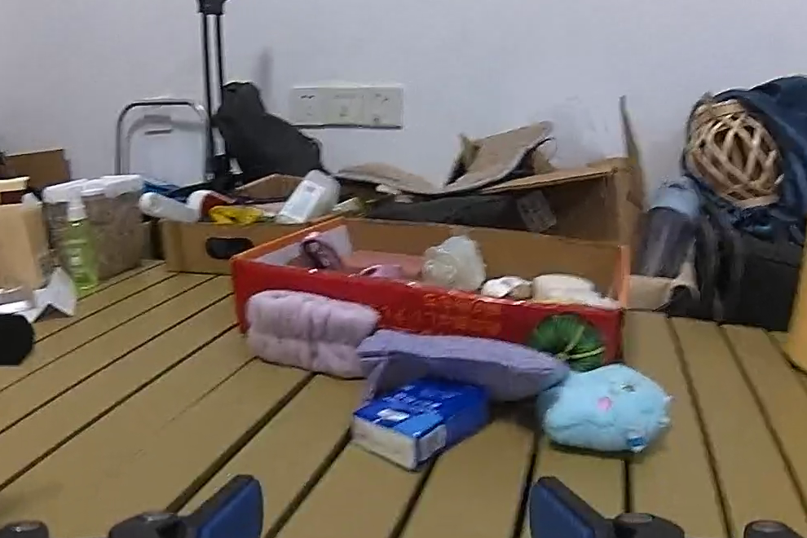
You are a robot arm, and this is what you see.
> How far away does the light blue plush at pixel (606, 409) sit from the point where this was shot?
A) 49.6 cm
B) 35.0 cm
B
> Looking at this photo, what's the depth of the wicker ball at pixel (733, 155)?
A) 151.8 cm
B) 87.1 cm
B
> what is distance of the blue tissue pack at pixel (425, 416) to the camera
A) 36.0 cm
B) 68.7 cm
A
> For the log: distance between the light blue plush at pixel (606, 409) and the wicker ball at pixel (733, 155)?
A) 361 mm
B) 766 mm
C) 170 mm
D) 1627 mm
B
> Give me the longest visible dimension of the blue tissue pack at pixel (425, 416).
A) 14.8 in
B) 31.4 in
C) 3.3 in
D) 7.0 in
C
